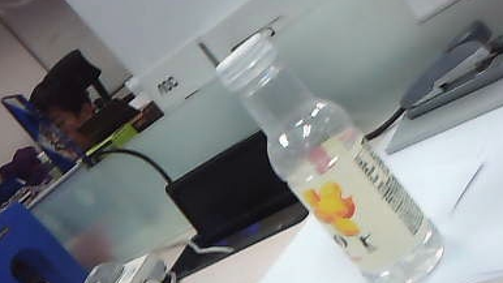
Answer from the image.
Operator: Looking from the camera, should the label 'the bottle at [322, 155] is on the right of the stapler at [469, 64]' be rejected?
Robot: Yes.
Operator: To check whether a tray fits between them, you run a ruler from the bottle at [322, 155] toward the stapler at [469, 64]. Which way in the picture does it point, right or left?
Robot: Right.
